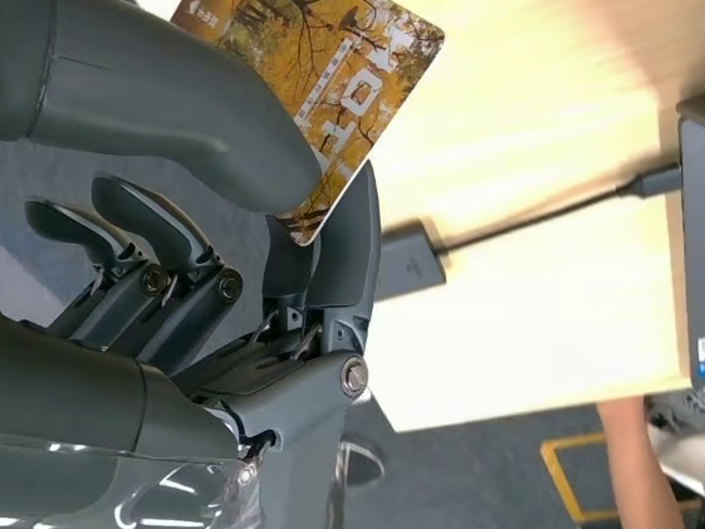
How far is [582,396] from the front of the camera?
17.99 inches

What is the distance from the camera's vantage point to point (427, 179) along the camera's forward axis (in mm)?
337

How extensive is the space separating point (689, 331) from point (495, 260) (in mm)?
142

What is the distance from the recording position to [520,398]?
0.465m

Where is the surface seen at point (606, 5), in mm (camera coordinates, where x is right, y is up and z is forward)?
(122, 125, 267)

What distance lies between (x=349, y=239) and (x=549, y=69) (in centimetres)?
21.0

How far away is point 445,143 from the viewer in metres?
0.320

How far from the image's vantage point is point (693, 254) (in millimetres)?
342

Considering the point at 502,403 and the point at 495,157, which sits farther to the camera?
the point at 502,403

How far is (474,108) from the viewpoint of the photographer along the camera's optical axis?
0.305 metres

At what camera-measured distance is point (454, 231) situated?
1.185ft

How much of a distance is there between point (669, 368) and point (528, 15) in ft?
0.982

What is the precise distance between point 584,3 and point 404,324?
0.243 meters

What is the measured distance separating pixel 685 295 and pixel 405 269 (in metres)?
0.193

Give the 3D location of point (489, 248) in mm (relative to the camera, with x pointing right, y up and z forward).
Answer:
(91, 11, 369)

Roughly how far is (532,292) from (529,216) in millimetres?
66

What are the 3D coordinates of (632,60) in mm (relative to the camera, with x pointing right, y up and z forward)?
(142, 104, 284)

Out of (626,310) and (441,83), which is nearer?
(441,83)

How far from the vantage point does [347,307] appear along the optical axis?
0.440 ft

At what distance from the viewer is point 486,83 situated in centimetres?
29.6

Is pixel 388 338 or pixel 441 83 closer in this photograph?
pixel 441 83
